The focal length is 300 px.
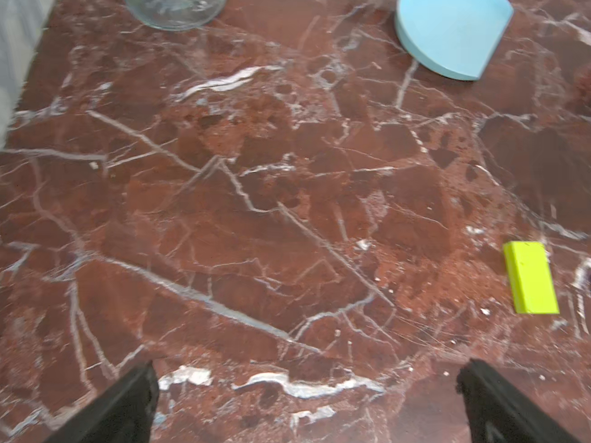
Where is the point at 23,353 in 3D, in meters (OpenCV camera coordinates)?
(-0.226, 0.103, 0.272)

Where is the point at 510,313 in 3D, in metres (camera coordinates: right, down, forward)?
(0.198, 0.078, 0.275)

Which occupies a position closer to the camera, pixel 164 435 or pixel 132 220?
pixel 164 435

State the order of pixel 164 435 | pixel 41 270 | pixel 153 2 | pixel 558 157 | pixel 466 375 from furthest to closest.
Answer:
pixel 153 2
pixel 558 157
pixel 41 270
pixel 164 435
pixel 466 375

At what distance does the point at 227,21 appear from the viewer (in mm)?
365

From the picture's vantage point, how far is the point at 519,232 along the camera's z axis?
294 mm

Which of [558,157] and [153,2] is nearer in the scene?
[558,157]

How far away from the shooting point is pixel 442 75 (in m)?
0.34

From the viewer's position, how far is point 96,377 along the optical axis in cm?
26.7

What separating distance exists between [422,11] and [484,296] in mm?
325

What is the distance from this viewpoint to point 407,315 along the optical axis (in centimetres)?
27.6

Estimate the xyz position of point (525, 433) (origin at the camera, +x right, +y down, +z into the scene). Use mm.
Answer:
(51, 43, 67)

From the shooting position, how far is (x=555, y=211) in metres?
0.30

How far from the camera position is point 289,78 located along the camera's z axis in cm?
34.3

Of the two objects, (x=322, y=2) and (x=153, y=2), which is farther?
(x=322, y=2)

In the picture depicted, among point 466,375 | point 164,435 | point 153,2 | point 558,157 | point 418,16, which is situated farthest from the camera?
point 418,16

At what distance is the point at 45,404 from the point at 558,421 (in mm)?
421

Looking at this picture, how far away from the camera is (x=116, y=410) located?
0.266 ft

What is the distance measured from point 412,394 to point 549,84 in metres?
0.36

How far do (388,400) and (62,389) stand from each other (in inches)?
10.53

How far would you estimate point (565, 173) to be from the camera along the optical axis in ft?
1.02

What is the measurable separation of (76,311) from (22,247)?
0.08 m

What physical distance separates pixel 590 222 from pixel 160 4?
0.51 meters
